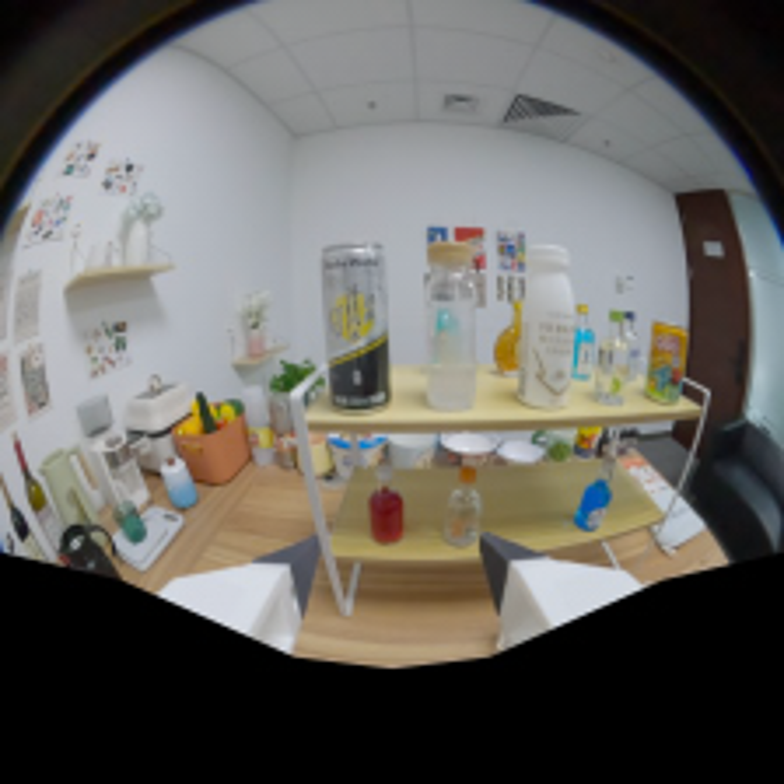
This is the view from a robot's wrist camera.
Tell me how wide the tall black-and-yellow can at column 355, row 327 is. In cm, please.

4.9 cm

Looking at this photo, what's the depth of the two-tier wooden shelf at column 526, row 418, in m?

0.244 m

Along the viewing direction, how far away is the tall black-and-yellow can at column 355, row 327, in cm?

23.8 cm

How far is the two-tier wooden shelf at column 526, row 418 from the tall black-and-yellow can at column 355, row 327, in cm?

16.2 cm

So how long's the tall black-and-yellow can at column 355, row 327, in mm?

133 mm

